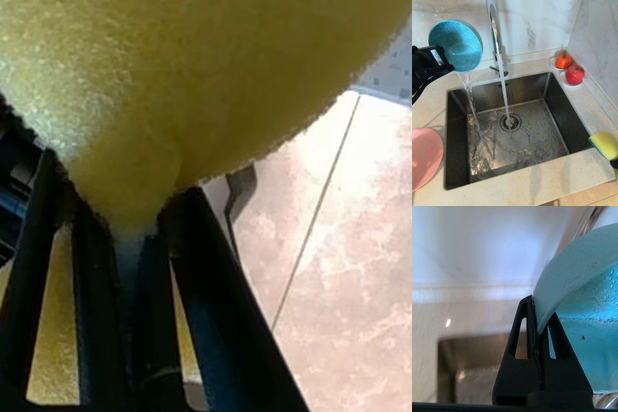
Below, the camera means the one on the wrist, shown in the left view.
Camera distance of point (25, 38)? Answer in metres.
Maybe 0.094m.
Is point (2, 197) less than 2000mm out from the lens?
yes
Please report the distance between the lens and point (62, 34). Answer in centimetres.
It's about 9.3cm away.
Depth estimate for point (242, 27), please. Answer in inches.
It's about 3.7in away.
